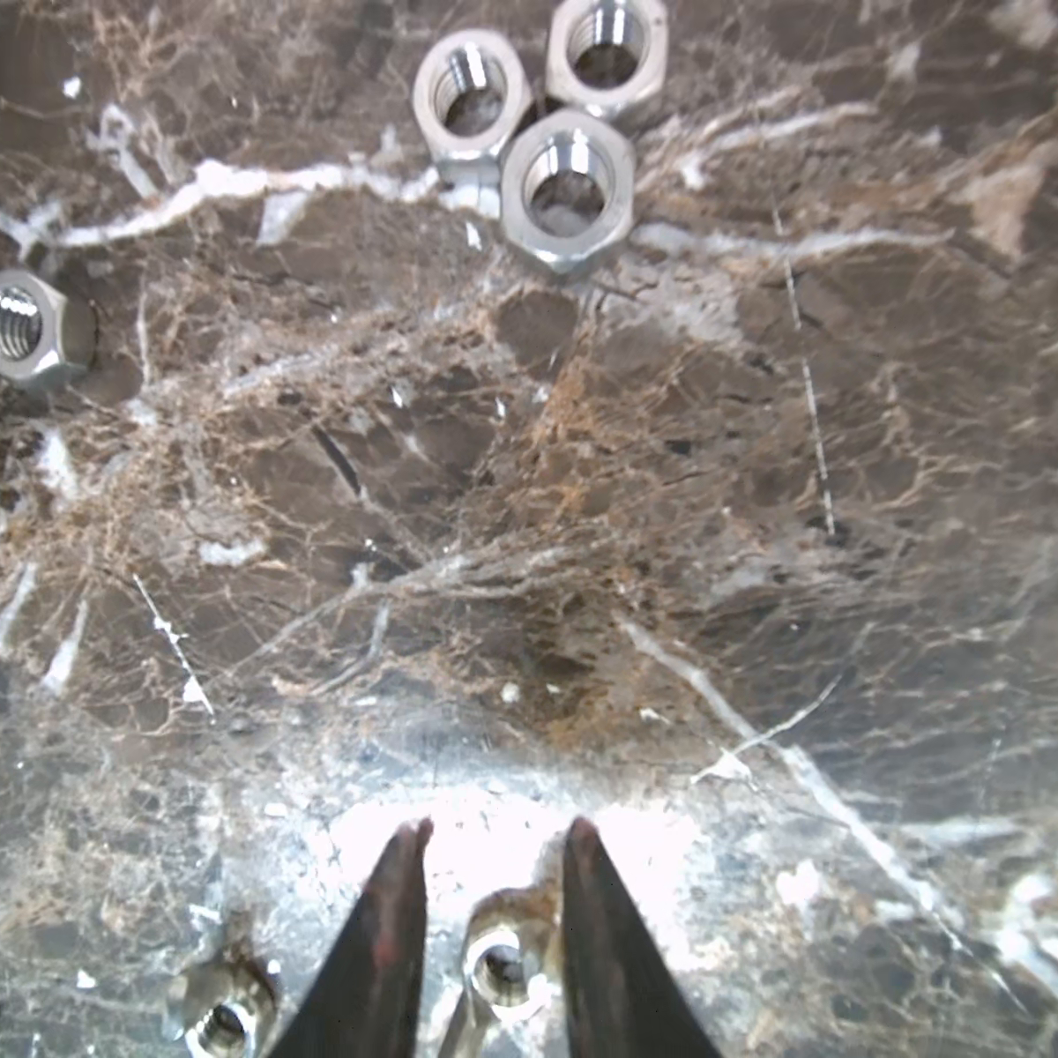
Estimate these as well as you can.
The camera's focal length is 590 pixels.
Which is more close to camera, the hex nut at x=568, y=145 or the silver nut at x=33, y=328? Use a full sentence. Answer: Of the hex nut at x=568, y=145 and the silver nut at x=33, y=328, the shallower in depth is the hex nut.
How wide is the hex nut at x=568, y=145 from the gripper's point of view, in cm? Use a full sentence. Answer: For the hex nut at x=568, y=145, the width is 2.3 centimetres.
